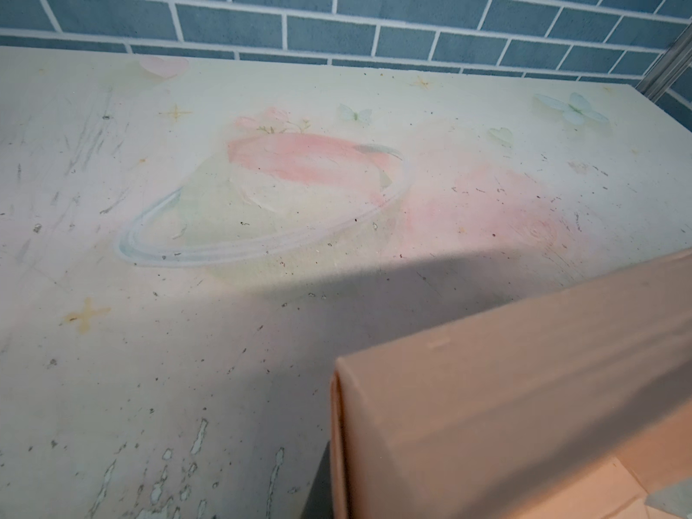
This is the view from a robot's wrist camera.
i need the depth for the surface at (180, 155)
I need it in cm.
27.2 centimeters
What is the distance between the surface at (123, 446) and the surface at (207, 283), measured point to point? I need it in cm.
9.6 centimeters
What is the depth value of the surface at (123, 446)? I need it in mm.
148 millimeters
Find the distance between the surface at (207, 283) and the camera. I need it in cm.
20.6 centimeters
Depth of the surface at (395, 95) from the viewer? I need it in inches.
15.6 inches
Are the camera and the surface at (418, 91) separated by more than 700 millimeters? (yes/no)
no
